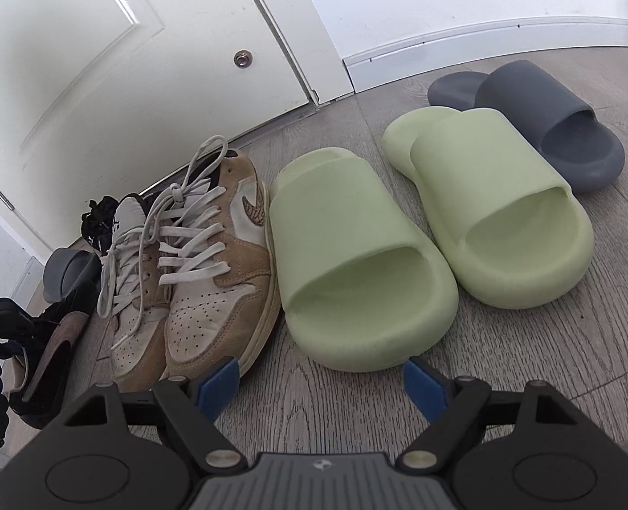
Operator: Depth estimate for the point at (197, 66), please. In mm, please. Digits only.
Robot: 446
Operator: Distance of the point at (593, 336) from the lens (mm)? Digits only.
Robot: 134
Operator: Work out whether the point at (530, 387) or the point at (389, 176) is the more distant one.
Robot: point at (389, 176)
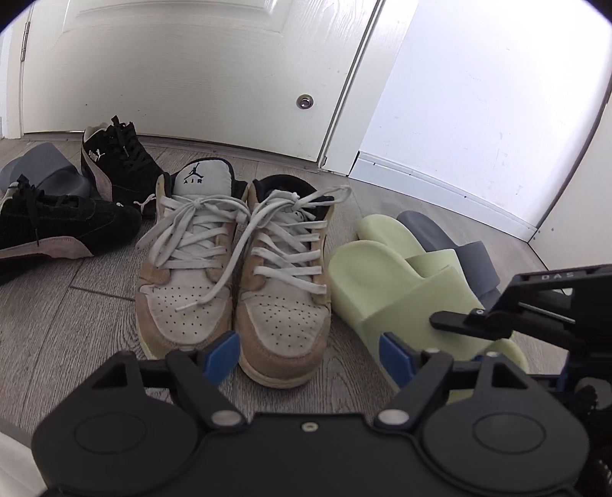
Operator: Depth estimate for the point at (355, 119), please. In mm, please. Digits only.
Robot: 531
Operator: Distance of the point at (259, 41) from the lens (mm)? Digits only.
Robot: 391
Operator: Work out whether the point at (244, 304) or the point at (125, 442) is the more distant one.
Robot: point at (244, 304)
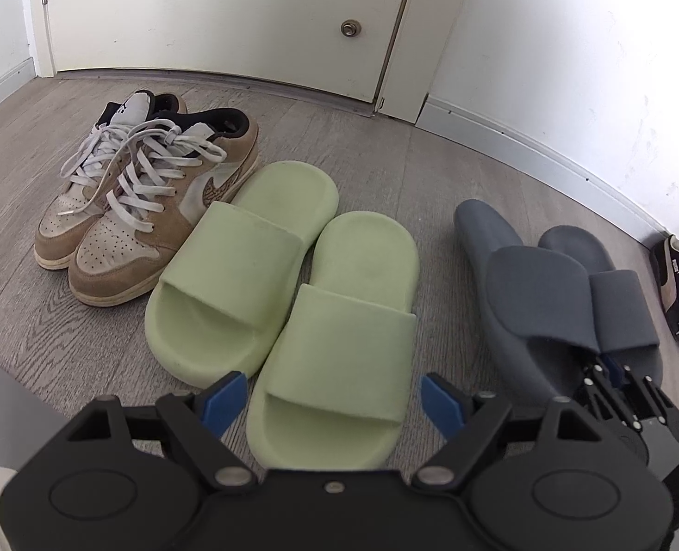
Operator: Depth estimate for the point at (197, 246), please. In mm, please. Digits only.
Robot: 242
Operator: Distance of the point at (551, 45) from the lens (mm)? Digits only.
Robot: 350
Operator: Work out whether the point at (555, 162) or the point at (328, 21) is the more distant one.
Robot: point at (555, 162)
